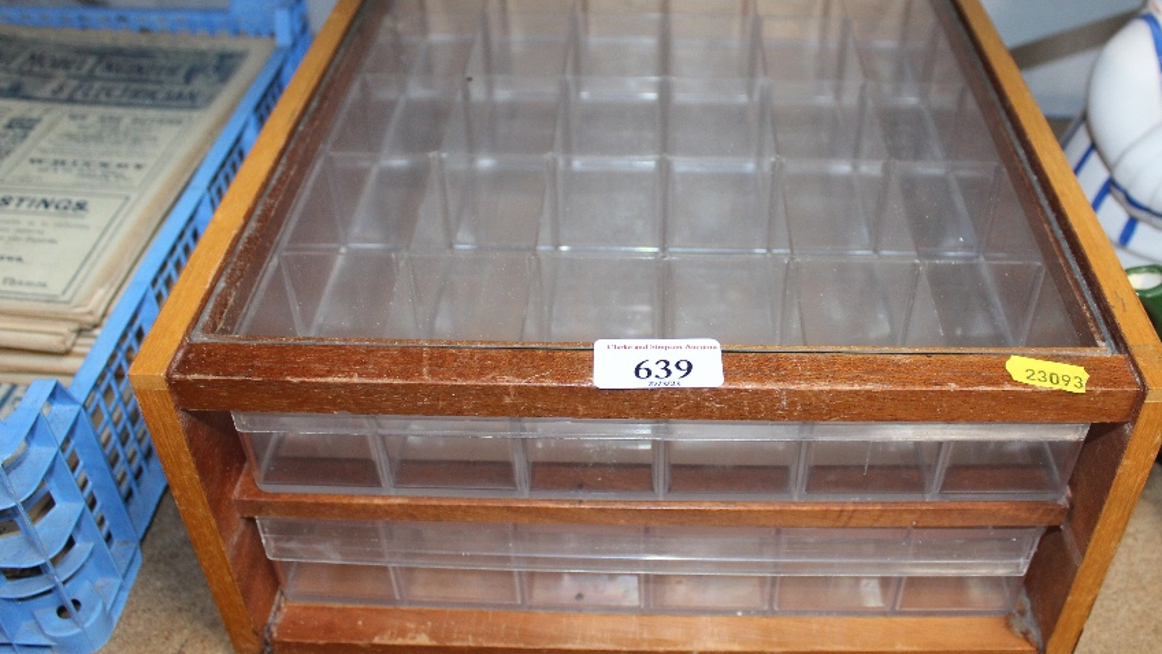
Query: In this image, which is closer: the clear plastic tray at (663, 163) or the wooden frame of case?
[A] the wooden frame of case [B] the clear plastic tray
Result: A
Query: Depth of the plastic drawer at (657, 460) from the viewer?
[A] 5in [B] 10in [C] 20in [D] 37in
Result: C
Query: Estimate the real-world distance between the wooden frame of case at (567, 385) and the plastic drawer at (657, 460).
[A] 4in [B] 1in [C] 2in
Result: C
